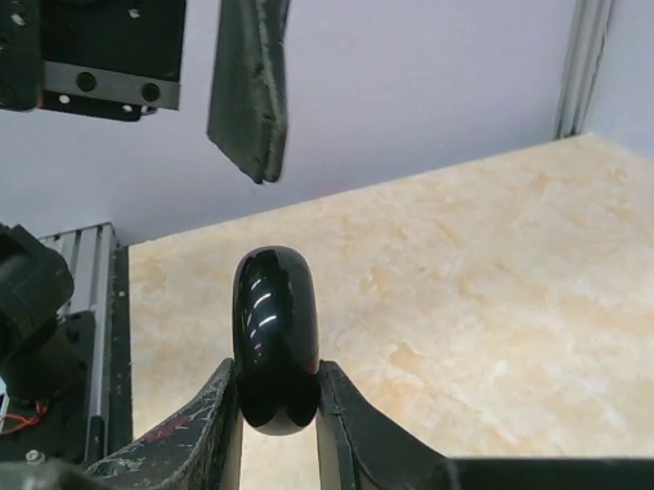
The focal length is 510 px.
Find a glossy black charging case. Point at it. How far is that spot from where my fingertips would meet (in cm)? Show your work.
Where the fingertips would meet: at (287, 369), depth ≈ 14.9 cm
Glossy black charging case: at (274, 317), depth ≈ 11.6 cm
Ahead = object depth − fingertip depth = 11.6 − 14.9 = -3.3 cm
Right of the fingertips ≈ -0.2 cm
Down from the fingertips ≈ -1.7 cm
Straight-line distance = √(ahead² + right² + down²) = √((-3.3)² + (-0.2)² + (-1.7)²) = 3.7 cm
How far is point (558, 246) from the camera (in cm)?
54.8
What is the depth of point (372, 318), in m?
0.49
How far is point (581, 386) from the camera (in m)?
0.40
